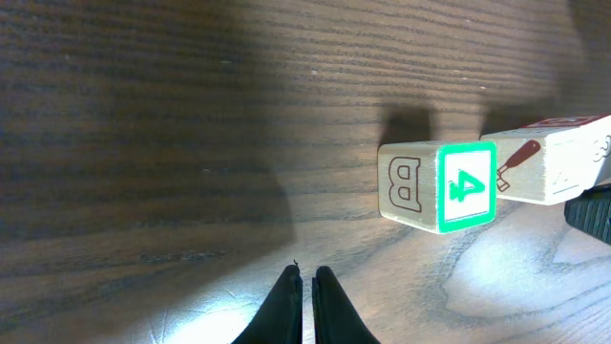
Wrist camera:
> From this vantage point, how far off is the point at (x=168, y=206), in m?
About 0.092 m
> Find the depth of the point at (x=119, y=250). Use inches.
About 3.4 in
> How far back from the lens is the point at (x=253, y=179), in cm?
About 10.2 cm
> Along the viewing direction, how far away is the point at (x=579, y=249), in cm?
About 20.3 cm
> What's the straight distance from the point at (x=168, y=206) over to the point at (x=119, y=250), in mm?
About 18 mm
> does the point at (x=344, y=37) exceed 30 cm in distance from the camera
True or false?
False
